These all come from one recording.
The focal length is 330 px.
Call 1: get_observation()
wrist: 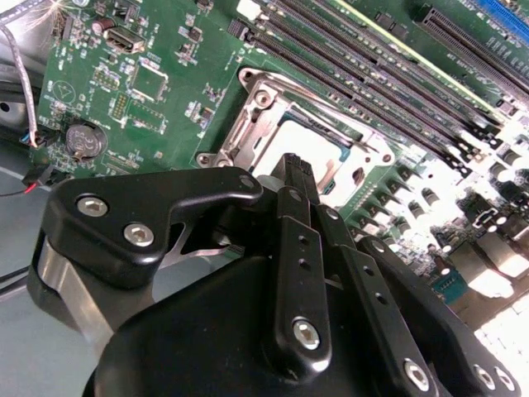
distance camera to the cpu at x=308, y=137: 18 centimetres.
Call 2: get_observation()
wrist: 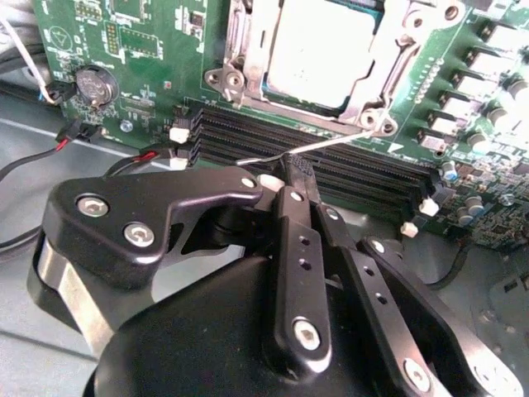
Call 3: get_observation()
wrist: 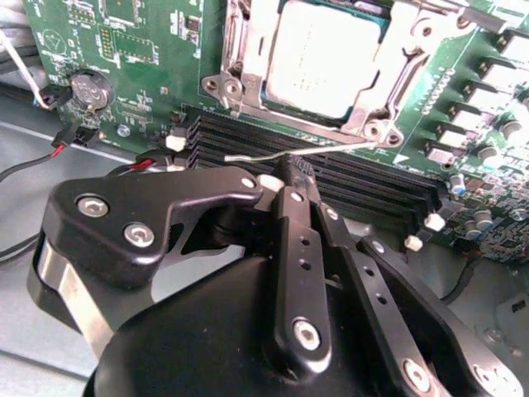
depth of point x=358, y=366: 7 centimetres.
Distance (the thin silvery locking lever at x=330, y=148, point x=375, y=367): 12 centimetres.
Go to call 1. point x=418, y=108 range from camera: 18 centimetres.
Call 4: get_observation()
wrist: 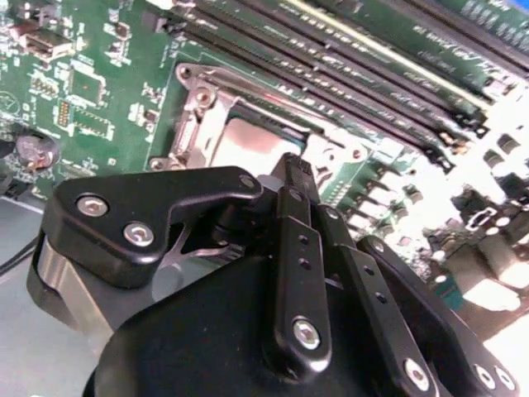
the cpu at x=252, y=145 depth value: 16 centimetres.
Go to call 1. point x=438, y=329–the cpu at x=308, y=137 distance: 12 centimetres.
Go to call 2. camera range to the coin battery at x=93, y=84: 18 centimetres.
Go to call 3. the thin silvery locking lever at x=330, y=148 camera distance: 17 centimetres.
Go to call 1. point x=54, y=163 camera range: 20 centimetres.
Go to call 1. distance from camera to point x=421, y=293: 11 centimetres.
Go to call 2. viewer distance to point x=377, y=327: 7 centimetres.
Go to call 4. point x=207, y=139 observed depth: 17 centimetres.
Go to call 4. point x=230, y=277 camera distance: 8 centimetres.
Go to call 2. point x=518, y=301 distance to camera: 17 centimetres.
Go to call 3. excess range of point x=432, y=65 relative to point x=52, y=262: 6 centimetres.
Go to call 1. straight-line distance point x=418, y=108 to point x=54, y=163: 22 centimetres.
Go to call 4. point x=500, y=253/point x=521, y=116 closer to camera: Point x=521, y=116.
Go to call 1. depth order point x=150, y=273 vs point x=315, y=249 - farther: Point x=315, y=249.
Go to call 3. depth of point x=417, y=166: 17 centimetres.
